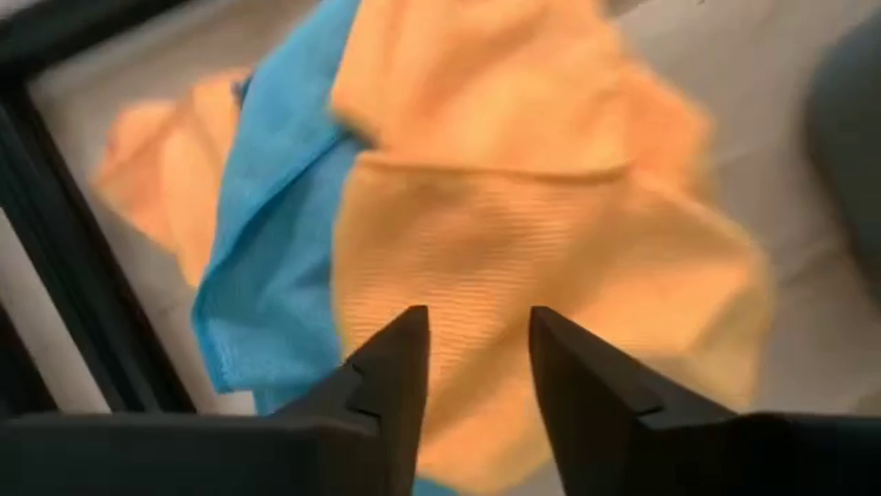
Operator: How distant is the dark frame rail at pixel (83,277) from the gripper fingertips, in cm? Leave out the unit.
Robot: 19.4
